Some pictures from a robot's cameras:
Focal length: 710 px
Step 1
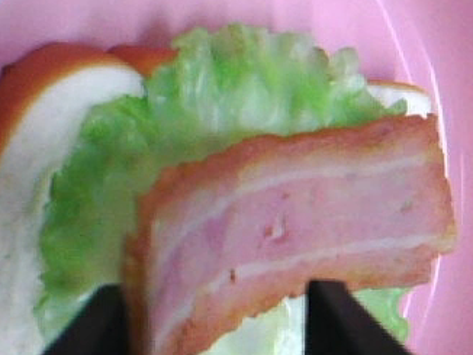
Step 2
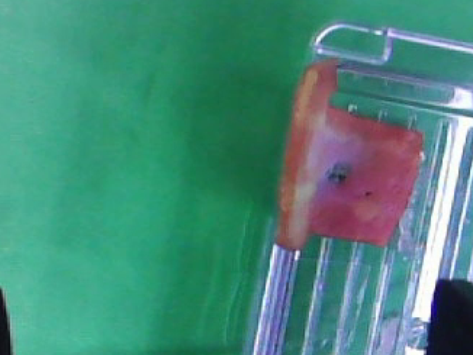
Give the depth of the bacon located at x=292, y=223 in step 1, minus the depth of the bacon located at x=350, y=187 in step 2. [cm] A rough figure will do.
-7cm
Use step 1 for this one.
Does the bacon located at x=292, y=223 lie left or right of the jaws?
Right
